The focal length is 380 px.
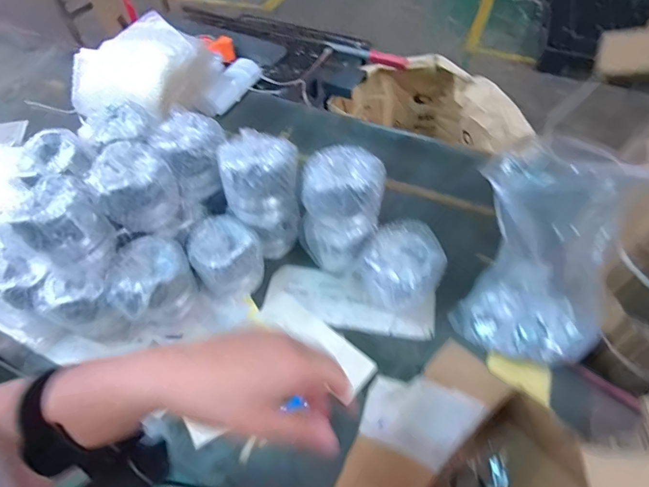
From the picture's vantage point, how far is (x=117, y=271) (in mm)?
604

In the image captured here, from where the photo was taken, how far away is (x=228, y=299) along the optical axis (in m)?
0.658

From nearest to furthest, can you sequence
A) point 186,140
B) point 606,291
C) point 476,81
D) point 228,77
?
point 606,291
point 186,140
point 228,77
point 476,81

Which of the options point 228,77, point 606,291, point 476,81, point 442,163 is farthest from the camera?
point 476,81

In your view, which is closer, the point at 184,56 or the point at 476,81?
the point at 184,56

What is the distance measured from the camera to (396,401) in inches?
22.12

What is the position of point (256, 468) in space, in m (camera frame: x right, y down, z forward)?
(-0.092, 0.306, 0.522)

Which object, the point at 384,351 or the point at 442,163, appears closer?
the point at 384,351

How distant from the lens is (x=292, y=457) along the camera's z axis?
1.730ft

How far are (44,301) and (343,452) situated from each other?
480 millimetres

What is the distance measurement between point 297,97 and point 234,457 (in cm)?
95.5

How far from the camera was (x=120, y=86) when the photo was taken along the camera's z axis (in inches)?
39.74

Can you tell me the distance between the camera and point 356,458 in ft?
1.679

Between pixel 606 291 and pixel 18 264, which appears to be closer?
pixel 606 291

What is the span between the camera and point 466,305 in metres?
0.634

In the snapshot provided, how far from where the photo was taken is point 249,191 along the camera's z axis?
1.940ft

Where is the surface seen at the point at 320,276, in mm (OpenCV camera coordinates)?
(-7, 61, 718)

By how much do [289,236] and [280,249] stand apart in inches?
1.22

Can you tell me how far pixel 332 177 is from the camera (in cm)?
55.8

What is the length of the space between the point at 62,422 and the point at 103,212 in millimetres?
427

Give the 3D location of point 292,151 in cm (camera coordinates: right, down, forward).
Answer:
(-5.2, -14.7, 61.5)

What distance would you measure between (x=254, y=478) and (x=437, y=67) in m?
1.329

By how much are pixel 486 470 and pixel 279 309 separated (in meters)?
0.385
